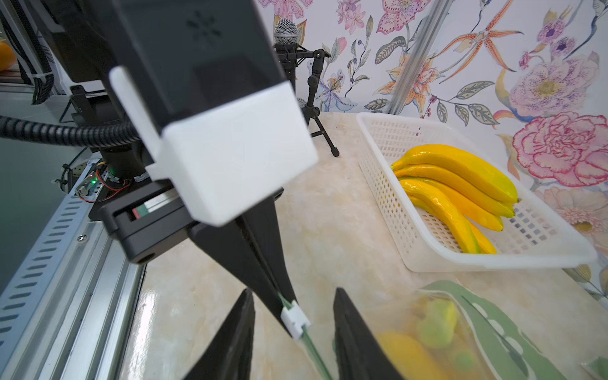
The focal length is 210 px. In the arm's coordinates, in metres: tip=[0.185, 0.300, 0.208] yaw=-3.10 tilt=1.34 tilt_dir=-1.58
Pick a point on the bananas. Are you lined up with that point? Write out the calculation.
Bananas: at (461, 167)
Spot straight below the gripper: (291, 319)
Offset right in the picture ≈ 0.314 m
Offset up in the picture ≈ 0.270 m
Picture right, in the arm's axes = (cos(yaw), sin(yaw)) = (cos(-3.10), sin(-3.10)) = (-0.999, -0.042)
Picture up, in the arm's axes = (-sin(yaw), cos(yaw)) = (0.042, -0.999)
Move = offset right · picture right + offset up · picture up = 0.314 · (-0.999, -0.042) + 0.270 · (0.042, -0.999) = (-0.302, -0.283) m
New position = tip + move = (0.185, 0.300) + (-0.302, -0.283) = (-0.117, 0.017) m
Distance to move = √((-0.302)² + (-0.283)²) = 0.414 m
Lined up (within 0.02 m)? 0.414 ≥ 0.02, so no
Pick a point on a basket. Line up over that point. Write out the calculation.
Basket: at (493, 263)
Spot straight below the gripper: (291, 319)
Offset right in the picture ≈ 0.253 m
Offset up in the picture ≈ 0.097 m
Picture right, in the arm's axes = (cos(yaw), sin(yaw)) = (cos(-3.10), sin(-3.10)) = (-0.999, -0.042)
Picture up, in the arm's axes = (-sin(yaw), cos(yaw)) = (0.042, -0.999)
Move = offset right · picture right + offset up · picture up = 0.253 · (-0.999, -0.042) + 0.097 · (0.042, -0.999) = (-0.249, -0.108) m
New position = tip + move = (0.185, 0.300) + (-0.249, -0.108) = (-0.064, 0.192) m
Distance to move = √((-0.249)² + (-0.108)²) = 0.271 m
Lined up already (within 0.02 m)? 0.271 ≥ 0.02, so no
